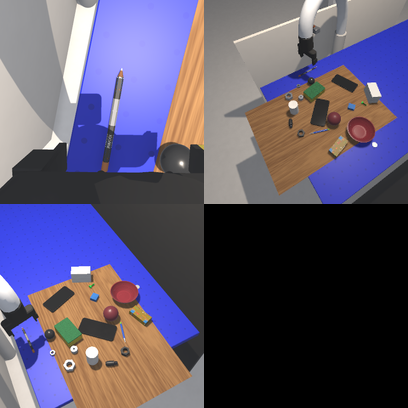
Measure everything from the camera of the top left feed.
The pencil at 112,121 lies ahead of the gripper tips, along the gripper axis, by 9 centimetres.
The sideways and vertical offset from the gripper's axis to the ball at 175,159 is 6 centimetres right and 3 centimetres down.
The axial distance from the jaws to the ball at 175,159 is 7 centimetres.
